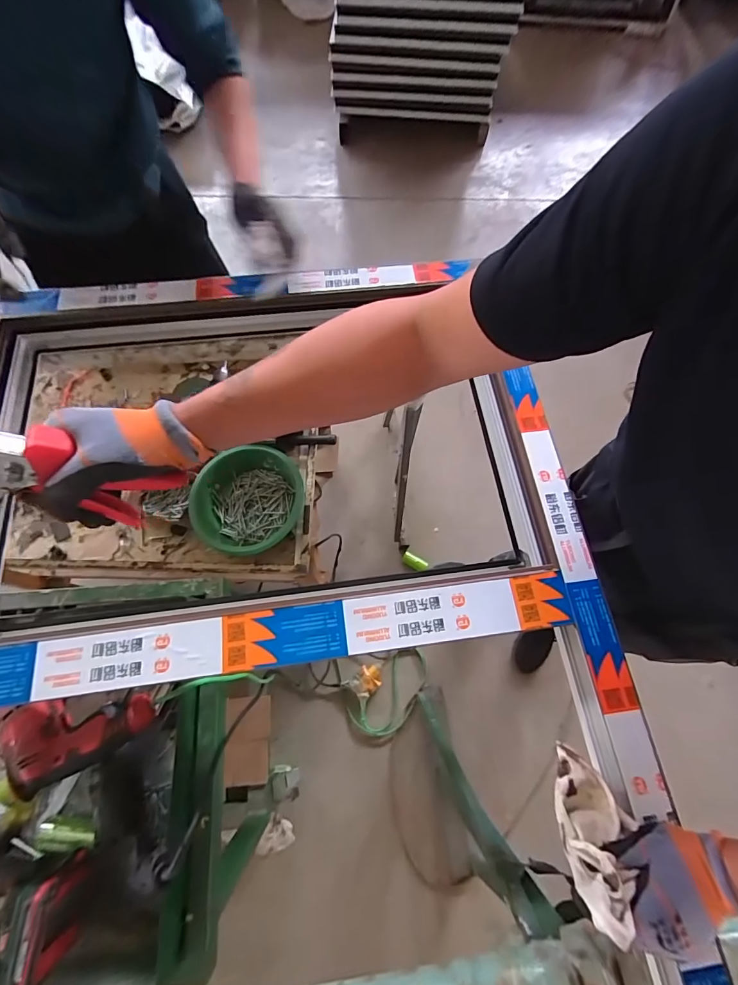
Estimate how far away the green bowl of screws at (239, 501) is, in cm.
81.4
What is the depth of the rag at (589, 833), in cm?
42.6
